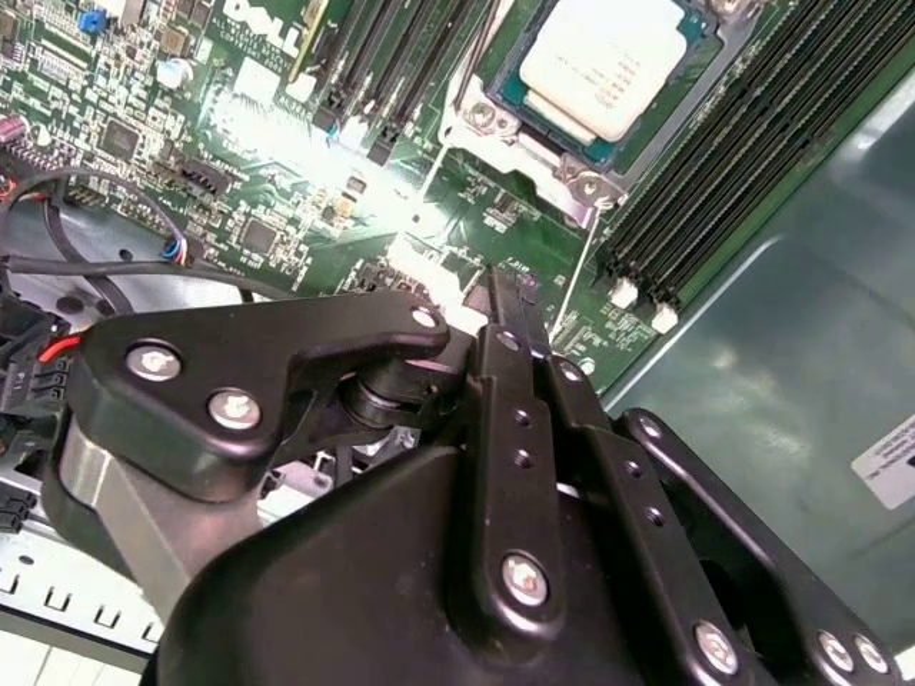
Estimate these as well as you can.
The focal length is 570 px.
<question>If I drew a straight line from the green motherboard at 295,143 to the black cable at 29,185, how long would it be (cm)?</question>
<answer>9.8 centimeters</answer>
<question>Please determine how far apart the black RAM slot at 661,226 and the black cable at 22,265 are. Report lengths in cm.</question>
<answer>23.7 centimeters</answer>
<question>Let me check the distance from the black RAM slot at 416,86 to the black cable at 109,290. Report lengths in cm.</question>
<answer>14.1 centimeters</answer>
